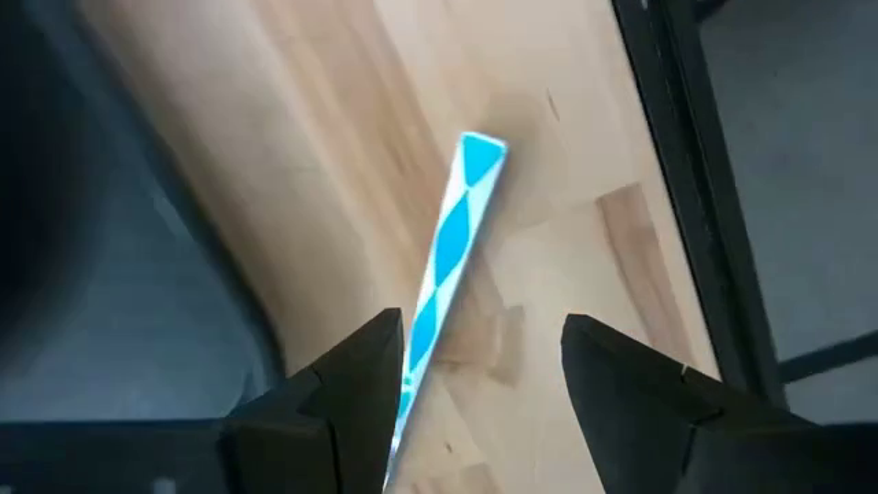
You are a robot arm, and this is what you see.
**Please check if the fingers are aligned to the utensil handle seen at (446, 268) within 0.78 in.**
yes

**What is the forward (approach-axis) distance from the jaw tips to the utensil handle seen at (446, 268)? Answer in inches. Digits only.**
1.7

